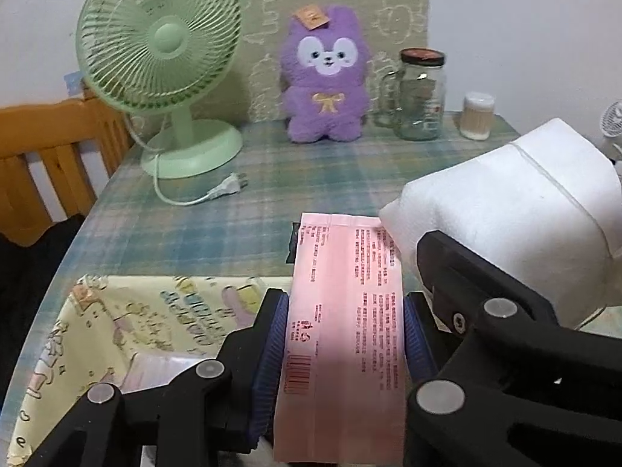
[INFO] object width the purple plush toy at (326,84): 13 cm
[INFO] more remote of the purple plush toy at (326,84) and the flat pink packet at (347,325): The purple plush toy
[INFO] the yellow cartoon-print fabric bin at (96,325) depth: 22 cm
